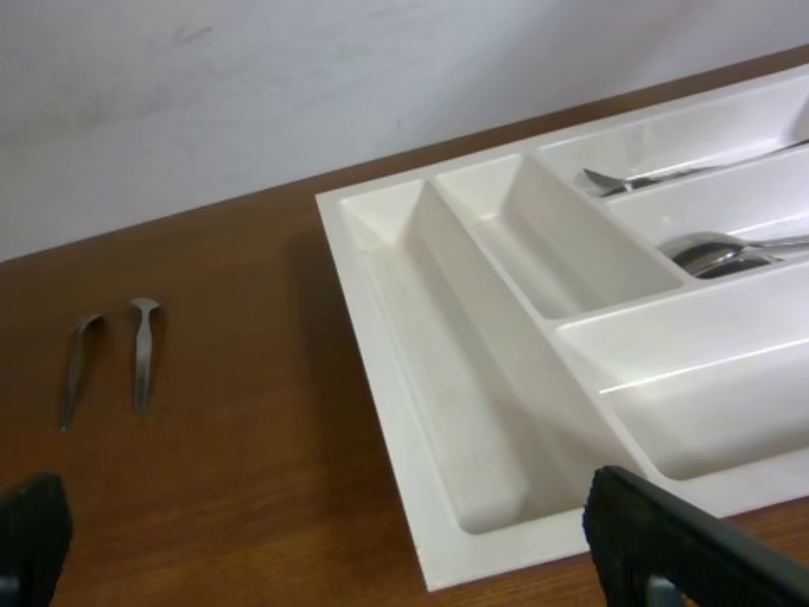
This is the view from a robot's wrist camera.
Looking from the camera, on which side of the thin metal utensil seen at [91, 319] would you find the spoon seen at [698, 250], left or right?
right
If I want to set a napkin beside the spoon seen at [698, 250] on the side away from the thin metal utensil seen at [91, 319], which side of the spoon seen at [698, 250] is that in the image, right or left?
right
